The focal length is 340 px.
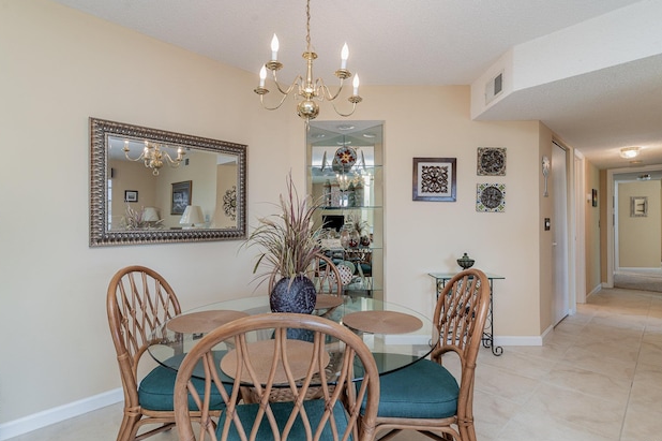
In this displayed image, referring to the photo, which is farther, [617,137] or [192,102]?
[617,137]

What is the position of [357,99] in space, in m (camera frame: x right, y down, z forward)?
(0.14, -0.64, 1.83)

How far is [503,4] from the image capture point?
2064mm

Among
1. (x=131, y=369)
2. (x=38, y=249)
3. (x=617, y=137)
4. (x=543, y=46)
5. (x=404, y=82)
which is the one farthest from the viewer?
(x=617, y=137)

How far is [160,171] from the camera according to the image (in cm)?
250

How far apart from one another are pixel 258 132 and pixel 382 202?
55.2 inches

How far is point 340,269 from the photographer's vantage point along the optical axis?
9.78 ft

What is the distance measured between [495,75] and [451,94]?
58 centimetres

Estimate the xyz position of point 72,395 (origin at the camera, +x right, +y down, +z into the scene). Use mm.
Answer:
(-1620, 1093, 2129)

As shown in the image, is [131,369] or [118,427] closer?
[131,369]

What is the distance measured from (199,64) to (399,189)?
208 cm

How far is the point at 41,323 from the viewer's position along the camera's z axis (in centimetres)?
202

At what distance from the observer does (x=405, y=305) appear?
11.0ft

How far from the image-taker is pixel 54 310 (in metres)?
2.07

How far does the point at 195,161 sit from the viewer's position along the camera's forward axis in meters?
2.69

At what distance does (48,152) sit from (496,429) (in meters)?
3.11

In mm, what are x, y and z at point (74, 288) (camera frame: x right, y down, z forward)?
(-1617, 425, 2141)

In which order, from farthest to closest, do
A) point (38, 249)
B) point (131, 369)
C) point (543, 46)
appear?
1. point (543, 46)
2. point (38, 249)
3. point (131, 369)

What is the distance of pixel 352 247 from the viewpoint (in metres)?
3.53

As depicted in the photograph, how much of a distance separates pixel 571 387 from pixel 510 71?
7.78ft

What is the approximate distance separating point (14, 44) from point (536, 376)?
4131 mm

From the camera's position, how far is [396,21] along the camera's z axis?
224 centimetres

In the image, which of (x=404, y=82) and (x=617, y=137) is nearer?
(x=404, y=82)
